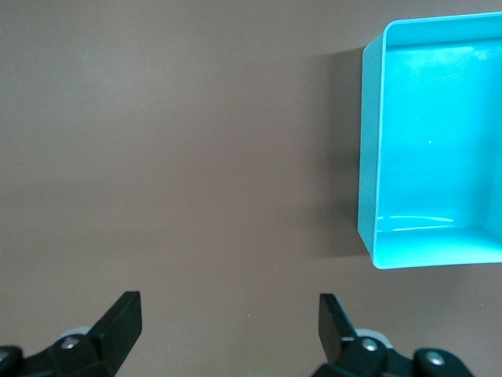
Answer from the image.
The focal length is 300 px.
**What left-right shift would put the TCP in line with the bin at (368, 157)? [mm]**
185 mm right.

**Determine the axial distance between the fingertips and the bin. [mm]**
295 mm.

**How far above or below the gripper's pointing line does the bin sit in the in-hand camera? [mm]**
74 mm up.

